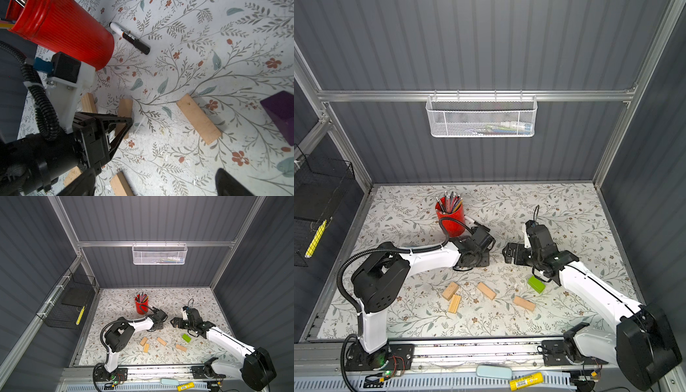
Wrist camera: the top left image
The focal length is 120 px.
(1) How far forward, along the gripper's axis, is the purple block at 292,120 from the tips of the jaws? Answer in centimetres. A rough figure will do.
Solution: The purple block at 292,120: 4 centimetres.
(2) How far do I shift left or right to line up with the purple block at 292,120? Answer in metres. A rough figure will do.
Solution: That's 0.14 metres right.
